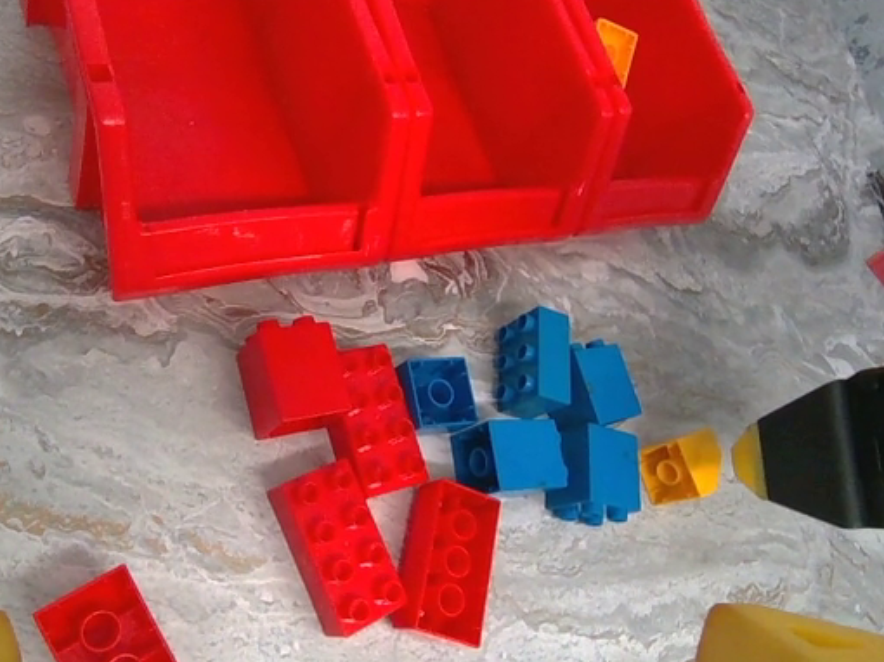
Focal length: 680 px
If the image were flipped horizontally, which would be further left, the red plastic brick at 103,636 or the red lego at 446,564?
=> the red lego
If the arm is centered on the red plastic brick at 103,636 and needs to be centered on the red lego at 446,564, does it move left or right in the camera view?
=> right
